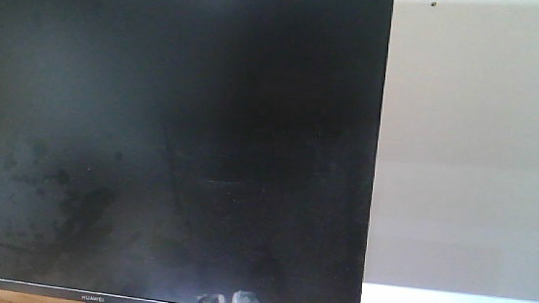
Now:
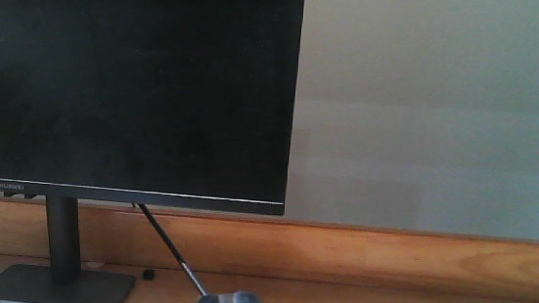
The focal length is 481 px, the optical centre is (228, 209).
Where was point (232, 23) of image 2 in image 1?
[304, 160]
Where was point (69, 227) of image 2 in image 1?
out of view
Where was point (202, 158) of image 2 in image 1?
[274, 282]
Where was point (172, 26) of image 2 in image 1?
[246, 161]
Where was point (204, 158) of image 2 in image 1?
[276, 282]
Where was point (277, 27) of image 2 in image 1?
[350, 164]
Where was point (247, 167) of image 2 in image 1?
[319, 293]
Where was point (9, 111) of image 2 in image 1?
[92, 231]
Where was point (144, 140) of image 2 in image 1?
[216, 262]
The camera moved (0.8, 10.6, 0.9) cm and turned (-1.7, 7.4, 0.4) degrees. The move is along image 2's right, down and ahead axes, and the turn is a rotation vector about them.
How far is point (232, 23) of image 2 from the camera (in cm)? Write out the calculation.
Match in image 1: (304, 160)
Lens distortion: small
With the camera's turn undone = (304, 160) rotated by (1.7, -7.4, -0.4) degrees = (241, 146)
Disparity in y = 146 - 23 = 123 px
Pixels from centre = 146 - 209 = -63 px
Depth = (focal length * move down - pixels from centre * move ahead) / disparity = (481 * 10.6 - (-63) * 0.9) / 123 = (5098.6 - (-56.7)) / 123 = 5155.3 / 123 = 41.9 cm
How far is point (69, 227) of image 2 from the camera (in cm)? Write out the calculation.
Match in image 1: out of view, so can't triangulate
Estimated depth ~ 60.0 cm
